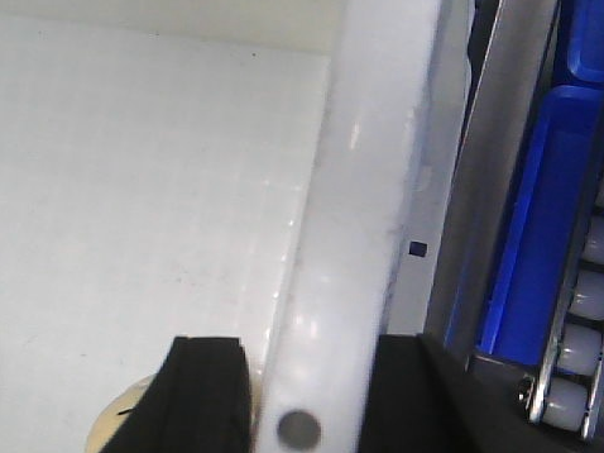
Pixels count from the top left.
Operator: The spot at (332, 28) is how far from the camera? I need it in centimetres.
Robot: 27.8
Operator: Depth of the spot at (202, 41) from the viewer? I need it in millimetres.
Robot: 341
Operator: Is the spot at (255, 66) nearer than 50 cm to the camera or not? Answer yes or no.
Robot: Yes.
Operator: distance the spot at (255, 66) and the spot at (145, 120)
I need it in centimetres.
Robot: 7.0
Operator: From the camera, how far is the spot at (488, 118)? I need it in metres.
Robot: 0.406
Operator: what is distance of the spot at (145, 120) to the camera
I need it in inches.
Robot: 13.7
